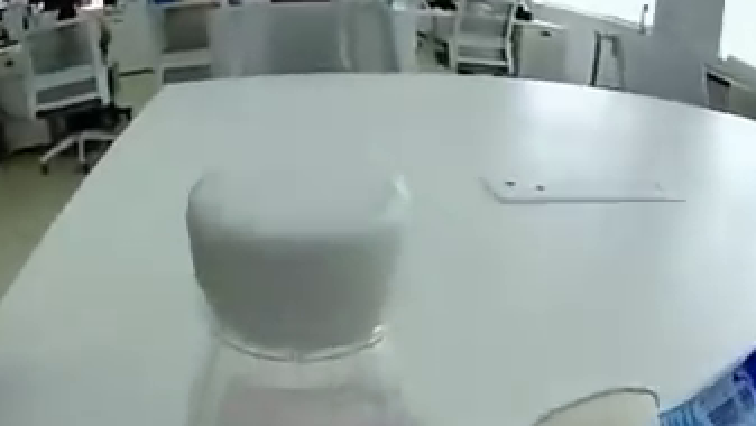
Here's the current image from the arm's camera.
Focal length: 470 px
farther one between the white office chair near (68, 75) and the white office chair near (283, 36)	The white office chair near (68, 75).
